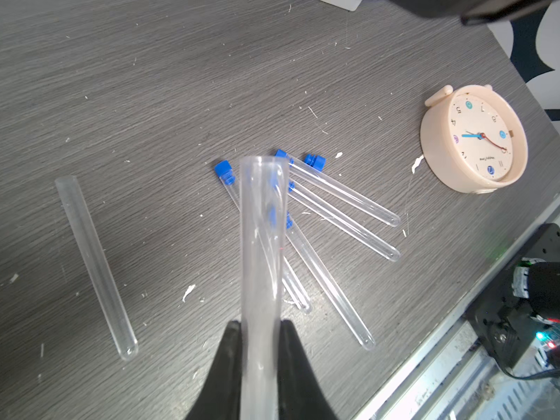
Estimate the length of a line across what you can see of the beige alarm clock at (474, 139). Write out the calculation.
Actual size ≈ 12.8 cm
Edges: (474, 85), (474, 193)
Apparent size = 193 - 85 = 108 px
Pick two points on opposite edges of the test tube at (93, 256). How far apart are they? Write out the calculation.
Actual size ≈ 15.3 cm
Edges: (64, 176), (131, 358)
Apparent size = √((131 - 64)² + (358 - 176)²) = 194 px
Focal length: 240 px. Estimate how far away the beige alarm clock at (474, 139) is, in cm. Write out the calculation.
Depth = focal length × actual size / apparent size = 240 × 12.8 / 108 = 28.4 cm
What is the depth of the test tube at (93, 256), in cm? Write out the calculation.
Depth = focal length × actual size / apparent size = 240 × 15.3 / 194 = 18.9 cm
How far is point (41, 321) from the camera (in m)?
0.18
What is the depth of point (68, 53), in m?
0.23
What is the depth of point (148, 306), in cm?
20.0
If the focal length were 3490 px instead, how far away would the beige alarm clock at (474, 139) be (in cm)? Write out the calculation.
Depth = focal length × actual size / apparent size = 3490 × 12.8 / 108 = 413.6 cm
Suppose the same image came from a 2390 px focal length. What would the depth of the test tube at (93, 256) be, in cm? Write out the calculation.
Depth = focal length × actual size / apparent size = 2390 × 15.3 / 194 = 188.5 cm
